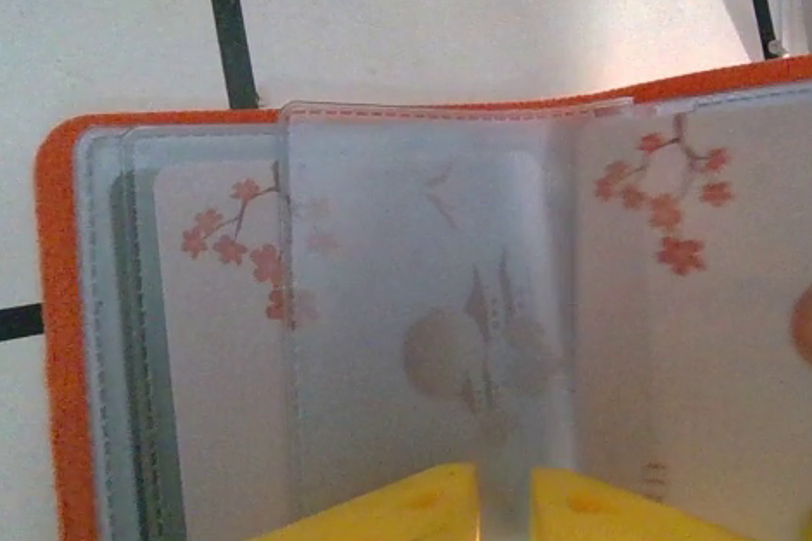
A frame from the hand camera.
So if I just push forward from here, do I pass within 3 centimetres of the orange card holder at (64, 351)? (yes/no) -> No
